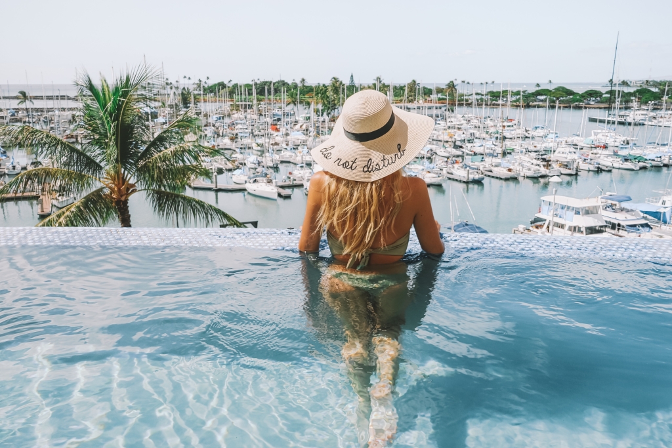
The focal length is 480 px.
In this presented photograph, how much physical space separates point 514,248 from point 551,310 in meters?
1.18

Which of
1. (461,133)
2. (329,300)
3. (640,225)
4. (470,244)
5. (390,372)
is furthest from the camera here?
(461,133)

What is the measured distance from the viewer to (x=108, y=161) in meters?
7.43

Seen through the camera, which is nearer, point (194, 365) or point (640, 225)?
point (194, 365)

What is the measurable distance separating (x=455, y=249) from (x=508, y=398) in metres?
1.76

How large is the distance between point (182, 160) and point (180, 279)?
4709mm

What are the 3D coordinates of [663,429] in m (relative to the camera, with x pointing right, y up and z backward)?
(1.31, -0.82, -1.91)

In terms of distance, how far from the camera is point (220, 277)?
127 inches

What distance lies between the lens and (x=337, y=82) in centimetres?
5606

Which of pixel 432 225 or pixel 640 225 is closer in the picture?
pixel 432 225

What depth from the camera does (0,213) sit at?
32.2m

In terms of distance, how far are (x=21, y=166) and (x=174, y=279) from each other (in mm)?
38770

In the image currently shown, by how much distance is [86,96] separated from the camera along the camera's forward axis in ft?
24.1

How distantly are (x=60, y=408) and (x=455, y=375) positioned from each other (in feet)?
5.66

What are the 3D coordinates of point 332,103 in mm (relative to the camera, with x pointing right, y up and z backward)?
(-409, 13692, -54312)

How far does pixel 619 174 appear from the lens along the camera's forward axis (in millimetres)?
41500

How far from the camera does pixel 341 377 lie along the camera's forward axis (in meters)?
2.13

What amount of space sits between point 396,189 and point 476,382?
1015 mm

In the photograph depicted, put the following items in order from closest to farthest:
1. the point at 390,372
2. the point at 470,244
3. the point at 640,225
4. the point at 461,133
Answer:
the point at 390,372 < the point at 470,244 < the point at 640,225 < the point at 461,133

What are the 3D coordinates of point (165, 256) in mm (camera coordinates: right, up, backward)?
(-1325, -255, -3727)

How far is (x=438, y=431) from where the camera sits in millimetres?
1900

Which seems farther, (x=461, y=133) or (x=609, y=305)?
(x=461, y=133)

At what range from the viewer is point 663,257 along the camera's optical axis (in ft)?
12.2
